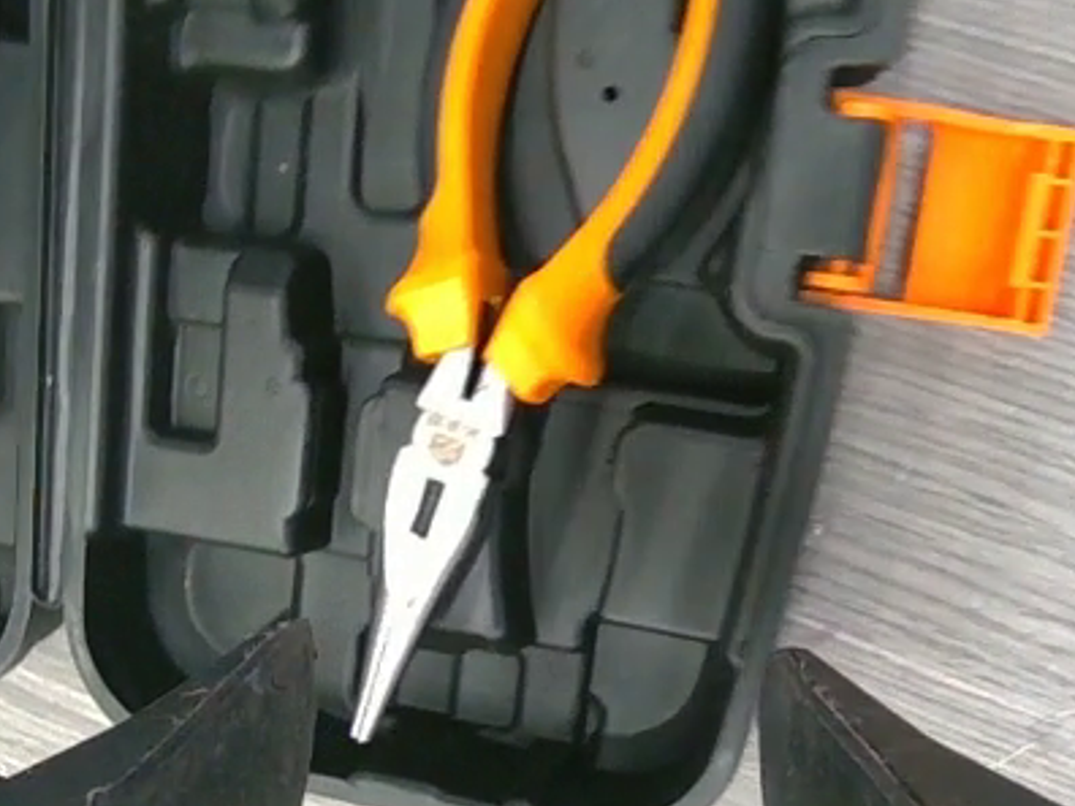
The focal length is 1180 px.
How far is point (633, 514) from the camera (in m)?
0.218
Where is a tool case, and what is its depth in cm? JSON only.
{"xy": [153, 511], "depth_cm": 24.2}
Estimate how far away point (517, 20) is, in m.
0.208
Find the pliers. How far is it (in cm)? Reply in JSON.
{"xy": [511, 362], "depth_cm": 20.7}
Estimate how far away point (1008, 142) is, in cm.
20.9
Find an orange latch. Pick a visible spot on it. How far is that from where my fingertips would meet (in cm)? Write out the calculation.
Where the fingertips would meet: at (530, 668), depth: about 14.9 cm
Orange latch: at (1000, 166), depth: about 21.0 cm
Ahead = object depth - fingertip depth = 21.0 - 14.9 = 6.1 cm
Right of the fingertips: about 8.3 cm
Down from the fingertips: about -8.3 cm
Straight-line distance = sqrt(ahead^2 + right^2 + down^2) = sqrt(6.1^2 + 8.3^2 + (-8.3)^2) = 13.2 cm
